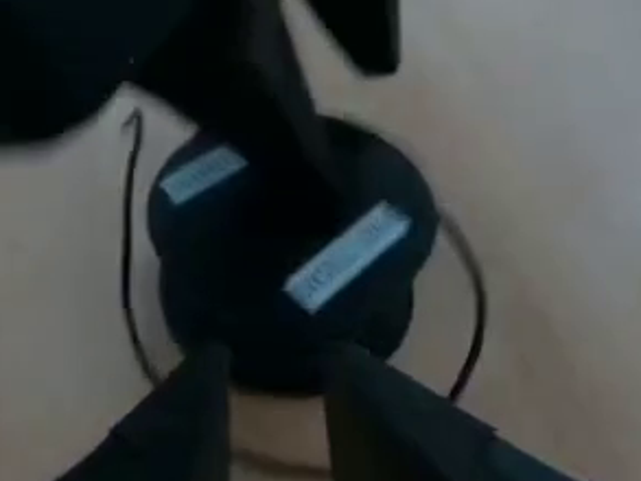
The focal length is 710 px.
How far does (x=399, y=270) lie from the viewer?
161 mm

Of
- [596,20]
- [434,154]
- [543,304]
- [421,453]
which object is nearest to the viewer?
[421,453]

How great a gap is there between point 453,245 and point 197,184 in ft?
0.26

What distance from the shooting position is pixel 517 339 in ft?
0.62

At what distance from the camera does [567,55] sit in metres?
0.27

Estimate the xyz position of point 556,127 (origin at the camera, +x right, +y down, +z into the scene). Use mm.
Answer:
(75, -36, 244)

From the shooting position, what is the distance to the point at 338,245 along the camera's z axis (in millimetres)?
160

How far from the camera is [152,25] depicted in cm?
8.0

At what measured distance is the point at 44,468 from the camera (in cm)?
15.5

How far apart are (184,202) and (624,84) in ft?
0.56

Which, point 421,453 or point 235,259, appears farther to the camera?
point 235,259

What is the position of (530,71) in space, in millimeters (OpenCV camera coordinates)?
(72, -59, 263)

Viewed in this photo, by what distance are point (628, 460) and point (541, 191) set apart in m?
0.08

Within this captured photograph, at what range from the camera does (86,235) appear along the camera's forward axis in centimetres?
20.0

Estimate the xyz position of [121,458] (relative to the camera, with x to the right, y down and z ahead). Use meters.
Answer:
(-0.019, 0.021, 0.065)

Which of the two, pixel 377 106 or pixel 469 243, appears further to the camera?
pixel 377 106

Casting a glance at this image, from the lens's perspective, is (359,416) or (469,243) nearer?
(359,416)

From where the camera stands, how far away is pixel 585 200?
22.4 centimetres

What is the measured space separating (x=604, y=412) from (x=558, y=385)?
0.037ft

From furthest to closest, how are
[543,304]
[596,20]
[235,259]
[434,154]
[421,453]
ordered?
[596,20], [434,154], [543,304], [235,259], [421,453]

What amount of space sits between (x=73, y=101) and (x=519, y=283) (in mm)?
153

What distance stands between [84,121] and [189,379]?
3.4 centimetres

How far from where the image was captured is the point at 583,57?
270mm
